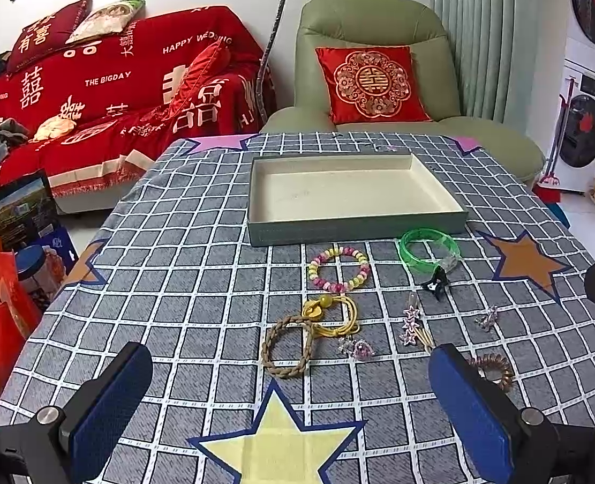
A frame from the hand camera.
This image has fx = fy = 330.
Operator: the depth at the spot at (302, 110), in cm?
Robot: 109.8 centimeters.
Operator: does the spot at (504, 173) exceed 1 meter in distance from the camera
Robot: No.
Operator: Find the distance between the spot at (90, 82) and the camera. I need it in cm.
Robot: 144.2 centimeters.
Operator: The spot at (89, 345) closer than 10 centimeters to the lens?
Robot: No.
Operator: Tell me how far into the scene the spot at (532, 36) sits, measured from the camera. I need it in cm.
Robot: 85.2 centimeters.
